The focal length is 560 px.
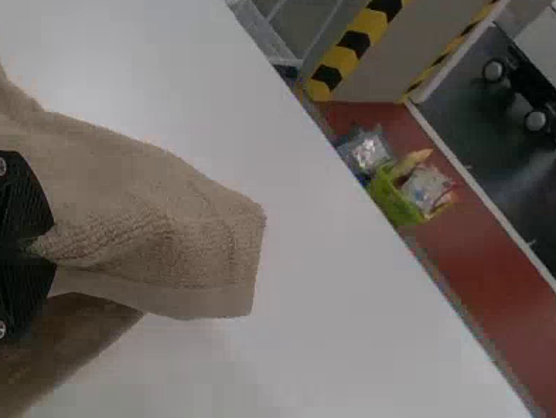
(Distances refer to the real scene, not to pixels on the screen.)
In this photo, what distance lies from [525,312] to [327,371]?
2353 millimetres

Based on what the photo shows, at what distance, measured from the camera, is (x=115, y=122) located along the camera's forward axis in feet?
1.381

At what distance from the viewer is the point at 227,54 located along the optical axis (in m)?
0.582

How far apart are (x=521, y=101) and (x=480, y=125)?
1244 millimetres

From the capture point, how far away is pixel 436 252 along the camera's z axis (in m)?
2.340

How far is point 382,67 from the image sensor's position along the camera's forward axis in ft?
8.639

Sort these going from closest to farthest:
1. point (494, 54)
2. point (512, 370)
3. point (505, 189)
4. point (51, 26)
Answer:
1. point (51, 26)
2. point (512, 370)
3. point (505, 189)
4. point (494, 54)

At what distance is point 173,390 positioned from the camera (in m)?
0.305

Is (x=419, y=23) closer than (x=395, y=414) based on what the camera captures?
No

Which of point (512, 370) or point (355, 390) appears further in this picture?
point (512, 370)

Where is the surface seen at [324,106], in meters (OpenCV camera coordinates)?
(0.208, -0.460, 2.587)

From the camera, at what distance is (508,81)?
4.741 m

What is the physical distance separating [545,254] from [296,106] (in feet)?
9.249

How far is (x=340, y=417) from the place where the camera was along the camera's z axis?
36.2 cm

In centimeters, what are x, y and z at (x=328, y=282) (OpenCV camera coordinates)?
(4.0, 5.9, 44.4)

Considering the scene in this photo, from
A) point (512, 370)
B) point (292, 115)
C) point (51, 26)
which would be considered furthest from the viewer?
point (512, 370)

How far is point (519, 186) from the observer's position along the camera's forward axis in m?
3.448

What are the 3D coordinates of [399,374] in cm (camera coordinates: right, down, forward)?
(9.2, 12.6, 42.2)

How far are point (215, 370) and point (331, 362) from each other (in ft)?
0.316

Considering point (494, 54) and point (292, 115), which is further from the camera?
point (494, 54)

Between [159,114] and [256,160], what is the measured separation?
9.3 centimetres

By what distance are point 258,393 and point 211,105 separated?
0.895ft

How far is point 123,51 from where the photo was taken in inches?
19.06
